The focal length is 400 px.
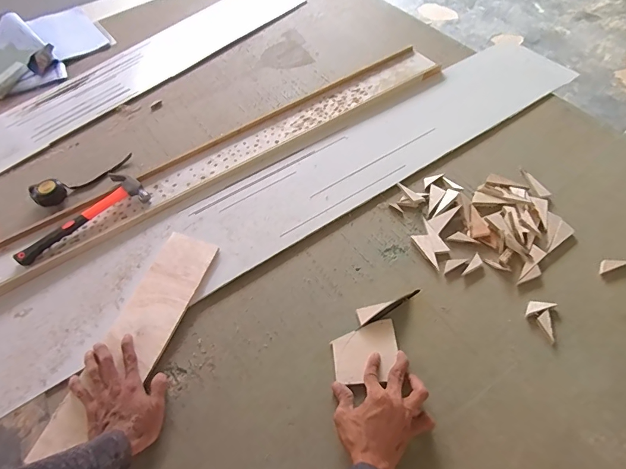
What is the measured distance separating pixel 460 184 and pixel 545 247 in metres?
0.190

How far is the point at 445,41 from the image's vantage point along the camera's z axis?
3.557 feet

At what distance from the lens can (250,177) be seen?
83.3 cm

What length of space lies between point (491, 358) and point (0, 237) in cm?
90.7

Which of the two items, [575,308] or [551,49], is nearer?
[575,308]

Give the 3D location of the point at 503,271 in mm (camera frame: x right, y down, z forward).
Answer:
(324, 64, 700)

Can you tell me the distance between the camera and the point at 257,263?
2.369ft

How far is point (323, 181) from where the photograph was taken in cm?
82.3

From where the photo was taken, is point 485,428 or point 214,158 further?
point 214,158

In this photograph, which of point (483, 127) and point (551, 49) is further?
point (551, 49)

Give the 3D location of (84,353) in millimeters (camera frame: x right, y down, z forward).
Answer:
(-377, 197, 630)

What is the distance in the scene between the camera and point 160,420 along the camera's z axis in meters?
0.563

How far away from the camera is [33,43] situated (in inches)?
44.36

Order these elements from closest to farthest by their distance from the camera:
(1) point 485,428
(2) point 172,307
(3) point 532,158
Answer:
(1) point 485,428 → (2) point 172,307 → (3) point 532,158

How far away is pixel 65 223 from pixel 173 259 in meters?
0.239

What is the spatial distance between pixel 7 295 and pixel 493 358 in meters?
0.834

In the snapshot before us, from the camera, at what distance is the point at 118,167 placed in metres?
0.877

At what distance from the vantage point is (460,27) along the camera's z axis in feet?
7.883

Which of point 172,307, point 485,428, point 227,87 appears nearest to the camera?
point 485,428

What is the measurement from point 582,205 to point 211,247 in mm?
697

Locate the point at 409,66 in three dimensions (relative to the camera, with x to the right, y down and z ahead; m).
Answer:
(0.240, -0.421, 1.011)

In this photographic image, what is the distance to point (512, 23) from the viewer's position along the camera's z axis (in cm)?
242.1

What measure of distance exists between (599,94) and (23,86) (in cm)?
243.6
